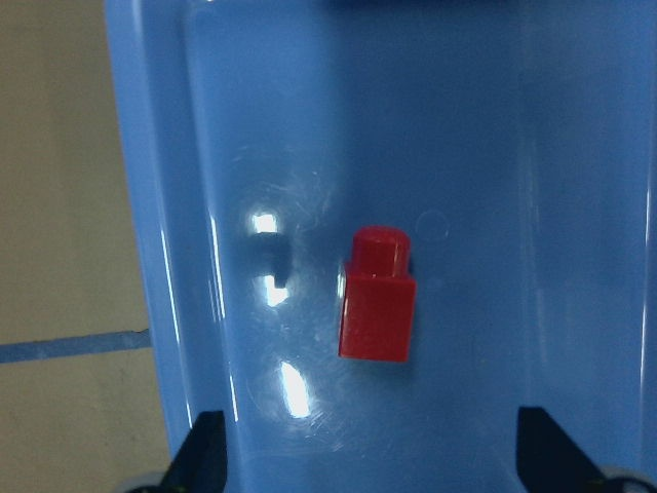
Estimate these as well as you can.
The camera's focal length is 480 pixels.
the surface at (291, 48) depth estimate ... 21.8 cm
the surface at (139, 47) depth estimate ... 19.2 cm
the surface at (211, 306) depth estimate ... 23.3 cm
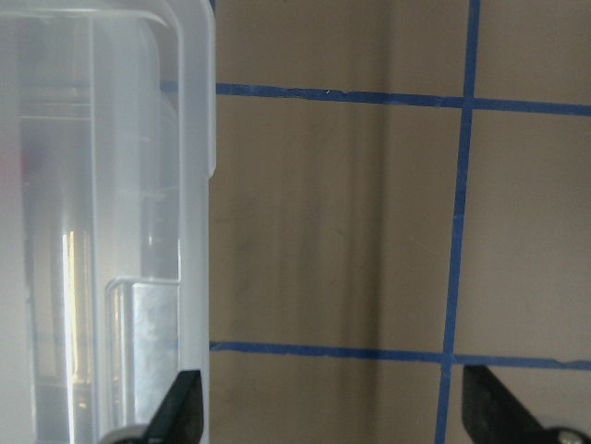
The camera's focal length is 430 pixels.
the surface at (570, 356) depth estimate ... 40.9 cm
the surface at (354, 243) depth estimate ... 39.9 cm
the surface at (312, 44) depth estimate ... 38.3 cm
